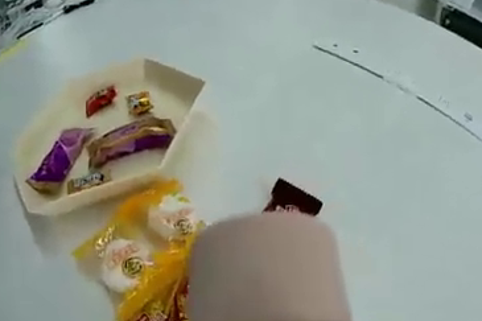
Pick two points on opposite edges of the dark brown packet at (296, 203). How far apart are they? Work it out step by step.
Physical size ≈ 3.6 cm
Endpoints: (271, 194), (318, 211)
Size in pixels = √((318 - 271)² + (211 - 194)²) = 50 px
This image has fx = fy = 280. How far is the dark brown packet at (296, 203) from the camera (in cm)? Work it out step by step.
Distance from the camera = focal length · physical size / size in pixels = 280 · 3.6 / 50 = 20.2 cm
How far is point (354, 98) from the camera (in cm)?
30.2
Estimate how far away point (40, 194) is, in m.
0.190
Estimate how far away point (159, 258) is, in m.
0.160
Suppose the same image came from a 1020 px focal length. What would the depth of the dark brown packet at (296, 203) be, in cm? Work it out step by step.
Distance from the camera = focal length · physical size / size in pixels = 1020 · 3.6 / 50 = 73.4 cm
